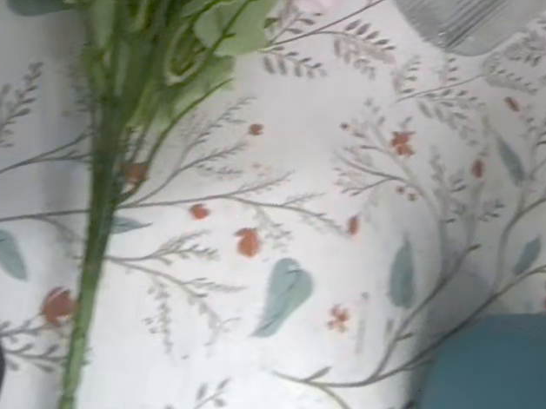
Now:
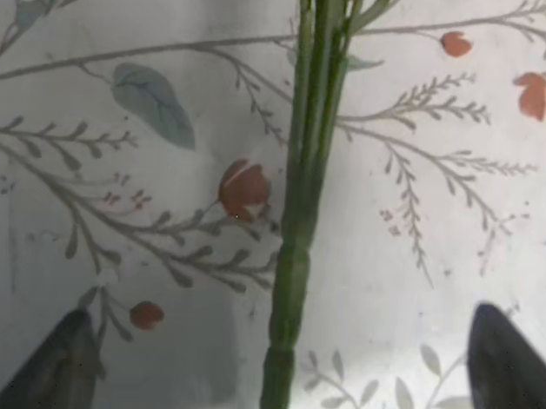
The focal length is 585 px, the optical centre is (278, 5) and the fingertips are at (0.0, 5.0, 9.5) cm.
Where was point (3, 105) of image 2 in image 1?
out of view
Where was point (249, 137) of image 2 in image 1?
[64, 272]
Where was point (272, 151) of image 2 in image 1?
[76, 279]
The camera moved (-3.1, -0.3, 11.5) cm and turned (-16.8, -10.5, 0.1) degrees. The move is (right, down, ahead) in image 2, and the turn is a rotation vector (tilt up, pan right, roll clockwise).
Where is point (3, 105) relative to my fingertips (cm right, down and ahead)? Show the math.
In image 1: out of view, so can't triangulate
Depth by eye ≈ 12.1 cm
Right of the camera ≈ -5.7 cm
Down from the camera ≈ 1.9 cm
From the fingertips = (right, down, depth) - fingertips = (-5.7, 1.9, 12.1) - (0.0, 5.0, 9.5) = (-5.7, -3.1, 2.6) cm
If I closed now, would that point be between the fingertips? no
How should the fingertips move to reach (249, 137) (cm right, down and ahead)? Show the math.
In image 1: (64, 272)
Lens distortion: small, but non-square pixels can throw off triangulation
Depth by eye ≈ 13.1 cm
Right of the camera ≈ -0.6 cm
Down from the camera ≈ 2.8 cm
From the fingertips = (right, down, depth) - fingertips = (-0.6, 2.8, 13.1) - (0.0, 5.0, 9.5) = (-0.6, -2.2, 3.6) cm
If I closed now, would that point be between the fingertips? no
